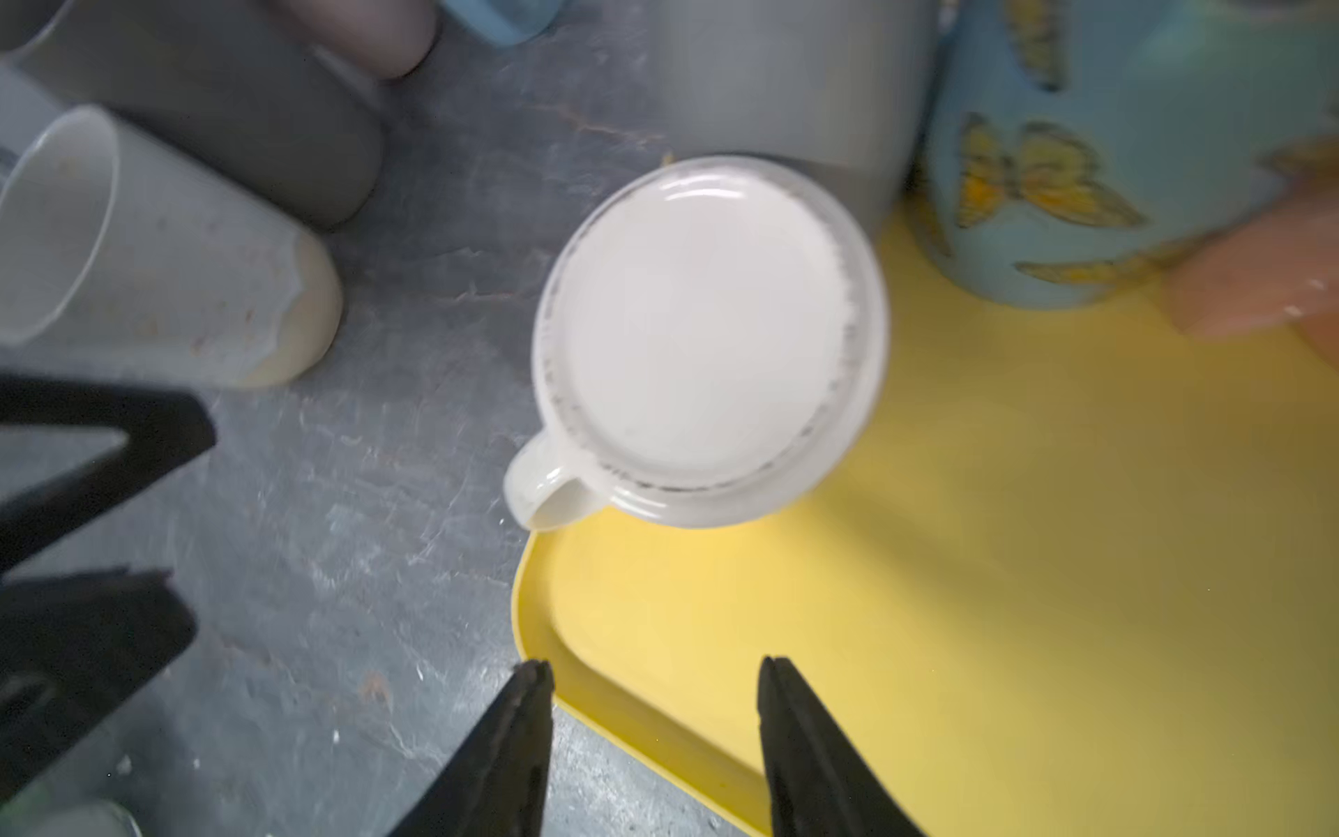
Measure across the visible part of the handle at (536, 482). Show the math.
Actual size: about 2.6 cm
Opposite edges: (514, 457), (571, 522)
Size in the image = sqrt((571 - 514)^2 + (522 - 457)^2) = 86 px
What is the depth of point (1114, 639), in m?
0.134
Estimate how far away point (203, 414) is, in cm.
11.4
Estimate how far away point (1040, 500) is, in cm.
14.4
